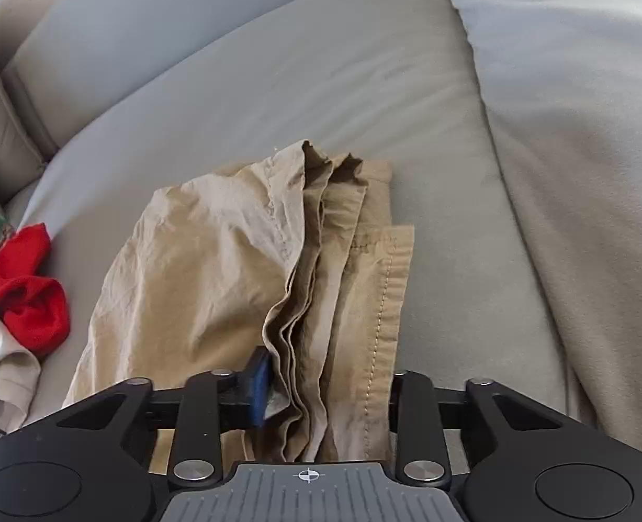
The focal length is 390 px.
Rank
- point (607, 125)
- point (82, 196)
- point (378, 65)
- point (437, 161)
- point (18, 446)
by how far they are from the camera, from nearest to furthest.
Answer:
point (18, 446) → point (607, 125) → point (437, 161) → point (378, 65) → point (82, 196)

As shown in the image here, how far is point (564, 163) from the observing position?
166mm

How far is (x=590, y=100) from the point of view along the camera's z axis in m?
0.154

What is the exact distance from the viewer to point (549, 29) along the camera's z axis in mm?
181

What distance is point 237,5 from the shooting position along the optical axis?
1.578ft

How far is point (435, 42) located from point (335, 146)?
5.59 inches

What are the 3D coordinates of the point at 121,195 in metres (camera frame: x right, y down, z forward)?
(-0.223, -0.075, 0.392)

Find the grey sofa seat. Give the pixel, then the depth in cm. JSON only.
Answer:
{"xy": [284, 69], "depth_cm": 35.9}

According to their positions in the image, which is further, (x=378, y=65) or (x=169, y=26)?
(x=169, y=26)

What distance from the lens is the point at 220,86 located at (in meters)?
0.407

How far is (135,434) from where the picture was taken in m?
0.069

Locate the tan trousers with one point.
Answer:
(221,274)

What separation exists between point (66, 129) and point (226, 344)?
2.824 feet

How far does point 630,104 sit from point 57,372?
0.443 meters

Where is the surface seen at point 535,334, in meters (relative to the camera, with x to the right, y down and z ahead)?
(0.096, 0.032, 0.153)

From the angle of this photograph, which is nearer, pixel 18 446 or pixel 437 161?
pixel 18 446

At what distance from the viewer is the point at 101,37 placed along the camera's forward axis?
1.818 feet

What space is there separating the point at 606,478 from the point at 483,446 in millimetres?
28

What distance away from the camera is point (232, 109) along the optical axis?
1.195 ft
